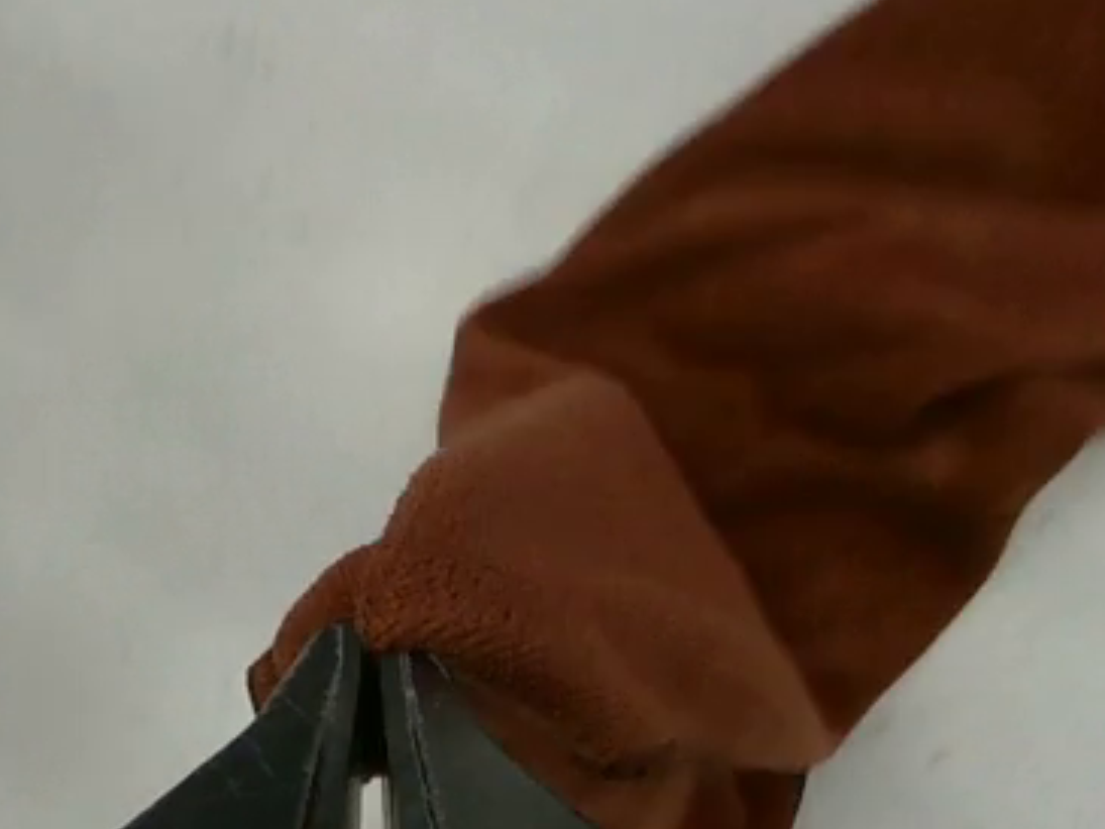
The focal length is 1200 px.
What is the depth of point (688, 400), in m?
0.319
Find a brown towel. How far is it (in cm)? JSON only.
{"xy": [752, 437], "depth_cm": 31.2}
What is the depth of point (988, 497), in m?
0.288
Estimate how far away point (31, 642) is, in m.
0.405
